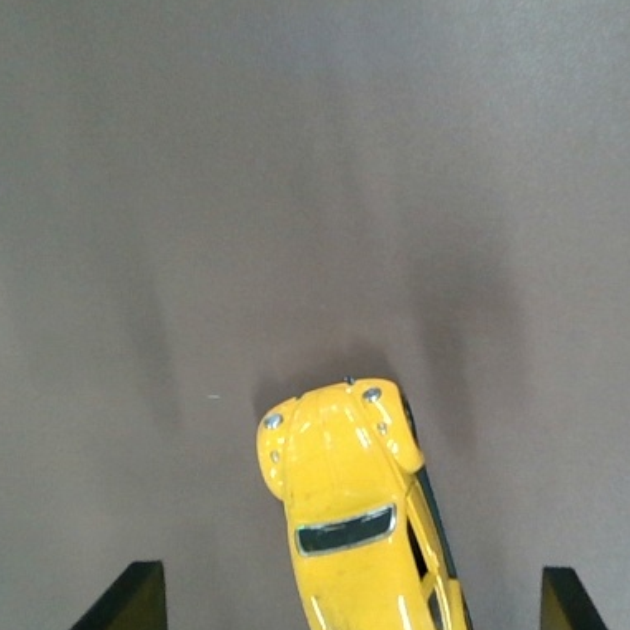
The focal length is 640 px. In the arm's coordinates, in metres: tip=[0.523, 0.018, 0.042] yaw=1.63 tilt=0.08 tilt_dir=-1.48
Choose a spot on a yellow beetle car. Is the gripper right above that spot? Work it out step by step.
Yellow beetle car: pixel (339, 455)
Where the gripper would land: (365, 554)
Gap right in the picture ≈ -0.009 m
Gap up in the picture ≈ 0.026 m
Picture right, in the arm's axes = (cos(yaw), sin(yaw)) = (cos(1.63), sin(1.63)) = (-0.059, 0.998)
Picture up, in the arm's axes = (-sin(yaw), cos(yaw)) = (-0.998, -0.059)
Move = gap right * picture right + gap up * picture up = -0.009 * (-0.059, 0.998) + 0.026 * (-0.998, -0.059) = (-0.025, -0.011) m
New position = tip + move = (0.523, 0.018) + (-0.025, -0.011) = (0.498, 0.007) m
Length of the move = sqrt((-0.025)^2 + (-0.011)^2) = 0.027 m
Lined up (within 0.02 m)? 0.027 >= 0.02, so no
